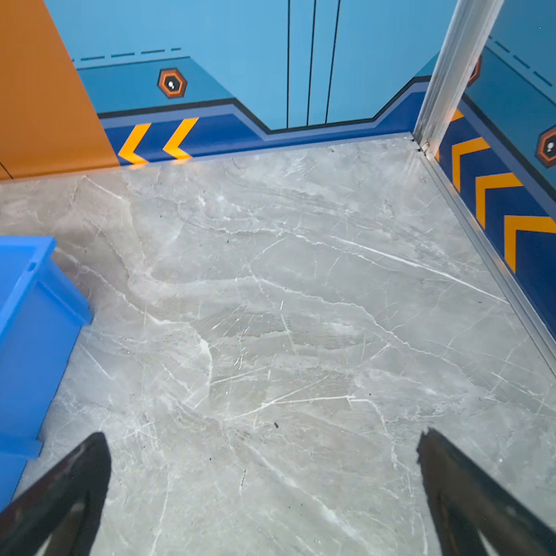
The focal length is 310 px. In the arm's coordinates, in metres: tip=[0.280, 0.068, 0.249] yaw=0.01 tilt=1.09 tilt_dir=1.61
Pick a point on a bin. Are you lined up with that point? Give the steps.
Bin: pixel (22, 346)
Where the gripper would land if it went straight down: (280, 489)
Offset right in the picture ≈ -0.238 m
Offset up in the picture ≈ 0.105 m
Picture right, in the arm's axes = (cos(yaw), sin(yaw)) = (cos(0.01), sin(0.01)) = (1.000, 0.010)
Picture up, in the arm's axes = (-sin(yaw), cos(yaw)) = (-0.010, 1.000)
Move = offset right * picture right + offset up * picture up = -0.238 * (1.000, 0.010) + 0.105 * (-0.010, 1.000) = (-0.239, 0.103) m
Goal = tip + move = (0.280, 0.068) + (-0.239, 0.103) = (0.041, 0.171) m
Length of the move = sqrt((-0.239)^2 + 0.103^2) = 0.260 m
Lined up (within 0.02 m)? 0.260 >= 0.02, so no
